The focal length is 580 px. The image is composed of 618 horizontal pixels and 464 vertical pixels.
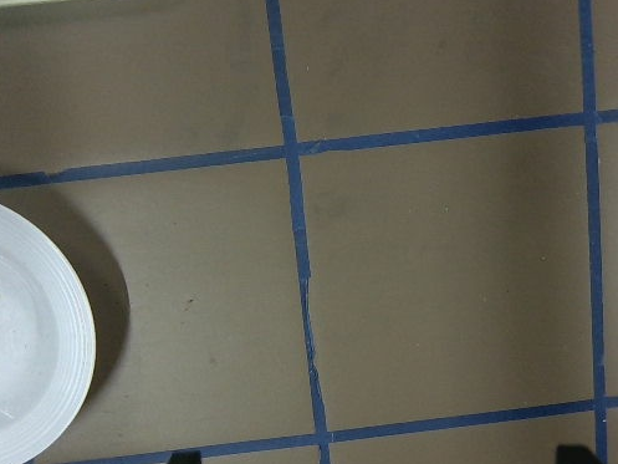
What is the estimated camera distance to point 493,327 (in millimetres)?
471

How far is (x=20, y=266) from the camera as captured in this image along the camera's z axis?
44.5 cm

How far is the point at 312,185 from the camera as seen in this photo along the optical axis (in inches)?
18.04

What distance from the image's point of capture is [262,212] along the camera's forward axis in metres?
0.46

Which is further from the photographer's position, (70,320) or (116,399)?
(116,399)

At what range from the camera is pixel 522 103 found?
0.45 m

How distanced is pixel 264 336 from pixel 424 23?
27.6 cm

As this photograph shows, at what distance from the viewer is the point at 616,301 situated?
46.9 cm

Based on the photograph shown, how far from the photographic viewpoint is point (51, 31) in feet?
1.46

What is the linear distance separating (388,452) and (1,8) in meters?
0.46

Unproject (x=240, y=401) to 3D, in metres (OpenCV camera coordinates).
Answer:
(-0.056, 0.140, 0.477)

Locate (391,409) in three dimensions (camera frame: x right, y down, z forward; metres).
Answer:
(0.069, 0.149, 0.478)

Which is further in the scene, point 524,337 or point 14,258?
point 524,337

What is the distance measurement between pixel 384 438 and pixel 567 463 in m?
0.37

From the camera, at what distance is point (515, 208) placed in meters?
0.46

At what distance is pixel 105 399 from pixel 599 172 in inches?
17.41

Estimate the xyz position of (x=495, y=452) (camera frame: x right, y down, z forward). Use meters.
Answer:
(0.159, 0.188, 0.482)

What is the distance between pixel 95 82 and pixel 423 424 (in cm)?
37.9

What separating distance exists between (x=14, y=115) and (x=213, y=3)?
0.17 metres

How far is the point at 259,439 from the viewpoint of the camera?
0.48m
